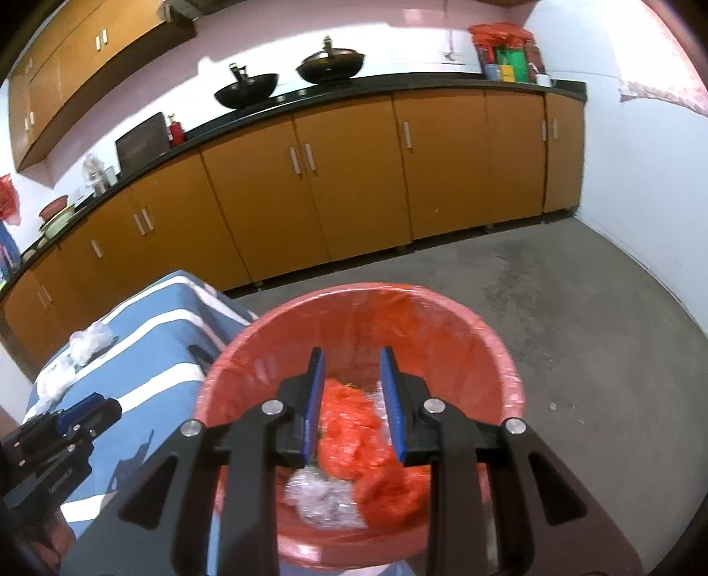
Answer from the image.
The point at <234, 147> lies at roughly 33.4 in from the camera.
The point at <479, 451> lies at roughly 2.4 in from the camera.
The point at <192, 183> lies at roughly 35.0 in from the camera.
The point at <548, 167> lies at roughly 39.5 in from the camera.
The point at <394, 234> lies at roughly 46.1 in from the camera.
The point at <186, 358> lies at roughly 10.6 in from the camera.
